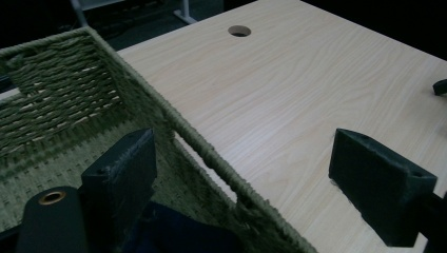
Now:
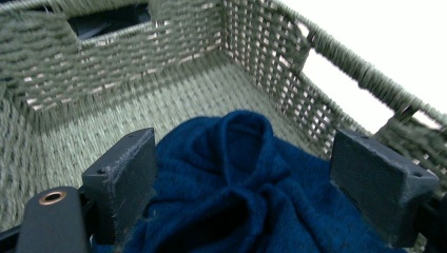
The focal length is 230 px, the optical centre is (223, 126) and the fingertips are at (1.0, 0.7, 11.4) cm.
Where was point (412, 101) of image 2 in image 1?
[242, 187]
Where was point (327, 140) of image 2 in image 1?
[211, 204]
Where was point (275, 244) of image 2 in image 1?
out of view
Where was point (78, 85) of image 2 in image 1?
out of view
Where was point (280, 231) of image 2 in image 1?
out of view
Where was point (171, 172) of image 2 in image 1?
out of view
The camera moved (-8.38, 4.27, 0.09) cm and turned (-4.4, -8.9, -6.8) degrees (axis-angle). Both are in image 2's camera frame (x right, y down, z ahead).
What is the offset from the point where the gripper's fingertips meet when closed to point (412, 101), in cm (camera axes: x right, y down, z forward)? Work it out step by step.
In image 1: (242, 187)
Lens distortion: small
Corrected for the turn = (242, 187) rotated by (4.4, 8.9, 6.8) degrees = (272, 174)
Disparity in x = 272 - 412 = -140 px
Pixels from centre = 272 - 223 = 49 px
Depth = (focal length * move right - pixels from centre * move ahead) / disparity = (230 * (-8.38) - 49 * 0.09) / (-140) = (-1927.4 - 4.41) / (-140) = -1931.81 / (-140) = 13.8 cm
Right of the camera ~ 11.5 cm
Down from the camera ~ -1.5 cm
Offset = (right, down, depth) - fingertips = (11.5, -1.5, 13.8) - (1.0, 0.7, 11.4) = (10.5, -2.2, 2.4) cm
Would the fingertips close on that exact spot? no
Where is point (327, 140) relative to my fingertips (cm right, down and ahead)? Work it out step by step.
In image 1: (211, 204)
Lens distortion: small
Corrected for the turn = (211, 204) rotated by (4.4, 8.9, 6.8) degrees = (239, 185)
Disparity in x = 239 - 327 = -88 px
Pixels from centre = 239 - 223 = 16 px
Depth = (focal length * move right - pixels from centre * move ahead) / disparity = (230 * (-8.38) - 16 * 0.09) / (-88) = (-1927.4 - 1.44) / (-88) = -1928.84 / (-88) = 21.9 cm
Right of the camera = (x - centre x) * depth / focal length = (327 - 223) * 21.9 / 230 = 9.9 cm
Down from the camera = (y - centre y) * depth / focal length = (140 - 126) * 21.9 / 230 = 1.3 cm
Offset = (right, down, depth) - fingertips = (9.9, 1.3, 21.9) - (1.0, 0.7, 11.4) = (8.9, 0.6, 10.5) cm
Would the fingertips close on that exact spot? no
